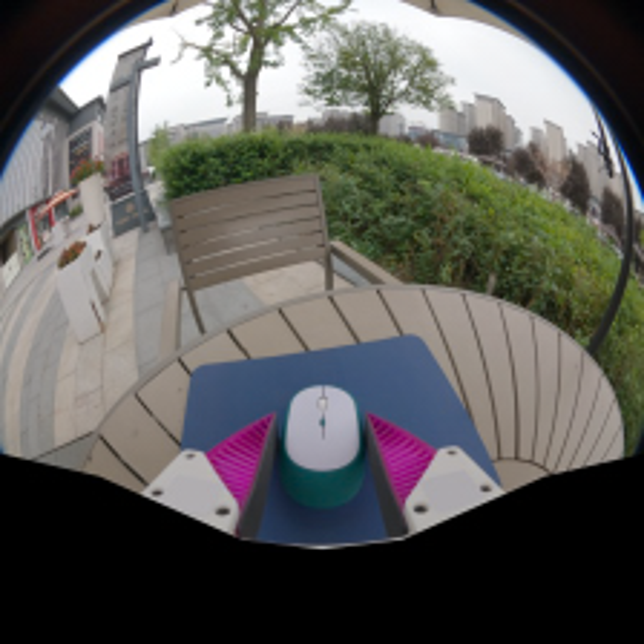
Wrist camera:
Question: Which one is deeper in the image, the spot at pixel (317, 366) or the spot at pixel (182, 171)? Tell me briefly.
Answer: Farther: the spot at pixel (182, 171)

Question: I need to know which is nearer the camera, the spot at pixel (116, 280) or the spot at pixel (130, 375). Tell me briefly.
Answer: Going with the spot at pixel (130, 375).

Question: How far away from the viewer does the spot at pixel (337, 493) sit (m)? Answer in a sentence.
Answer: Its depth is about 0.14 metres.

Question: Between the spot at pixel (337, 493) and the spot at pixel (130, 375), what's the distance (m)? Tell me briefly.
Answer: ~1.41 metres

Question: Give me the direct distance from the spot at pixel (116, 280) to the spot at pixel (317, 366). Report lengths in m. Answer in a sentence.
Answer: The distance is about 2.77 metres.

